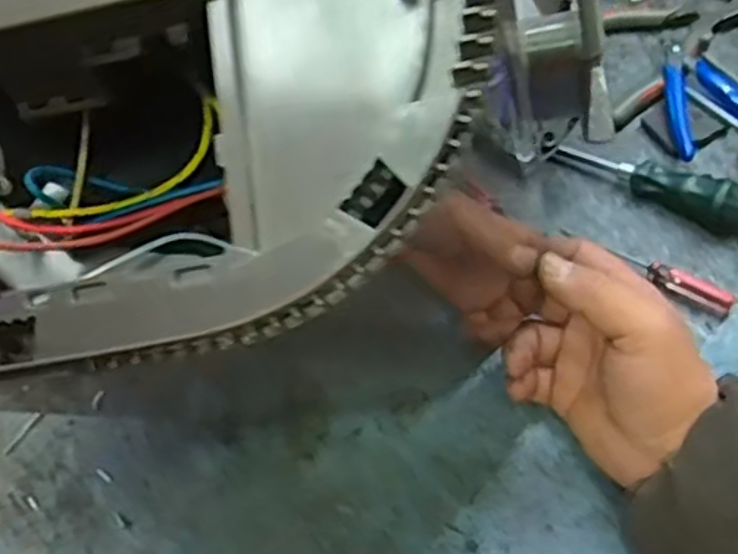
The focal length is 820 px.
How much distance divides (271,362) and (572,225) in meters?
0.230

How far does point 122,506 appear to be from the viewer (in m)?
0.487

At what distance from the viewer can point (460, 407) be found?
49.8 cm

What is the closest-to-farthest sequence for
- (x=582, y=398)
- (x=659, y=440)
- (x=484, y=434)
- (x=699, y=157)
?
1. (x=659, y=440)
2. (x=582, y=398)
3. (x=484, y=434)
4. (x=699, y=157)

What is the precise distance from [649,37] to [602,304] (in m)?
0.365

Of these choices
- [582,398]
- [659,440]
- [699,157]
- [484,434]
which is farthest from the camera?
[699,157]

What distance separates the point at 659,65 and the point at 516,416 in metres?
0.319

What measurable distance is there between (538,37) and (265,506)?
0.294m

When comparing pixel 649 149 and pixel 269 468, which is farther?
pixel 649 149

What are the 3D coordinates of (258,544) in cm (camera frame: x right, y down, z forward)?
(-6.2, 15.0, 45.8)

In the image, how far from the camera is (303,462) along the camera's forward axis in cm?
48.7

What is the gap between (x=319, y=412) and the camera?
504 millimetres

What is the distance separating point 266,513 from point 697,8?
0.525m

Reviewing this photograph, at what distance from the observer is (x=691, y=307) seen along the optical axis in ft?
1.700

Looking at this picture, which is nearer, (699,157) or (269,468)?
(269,468)

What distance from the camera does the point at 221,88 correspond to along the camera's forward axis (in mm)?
209

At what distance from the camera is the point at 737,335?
0.503m

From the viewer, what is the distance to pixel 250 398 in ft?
1.662

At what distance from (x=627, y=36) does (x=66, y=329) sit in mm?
592

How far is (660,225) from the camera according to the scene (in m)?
0.559

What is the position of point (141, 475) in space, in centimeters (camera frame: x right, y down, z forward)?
(-13.4, 11.9, 49.8)

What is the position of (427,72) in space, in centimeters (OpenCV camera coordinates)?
(1.4, -4.7, 19.7)

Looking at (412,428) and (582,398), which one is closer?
(582,398)
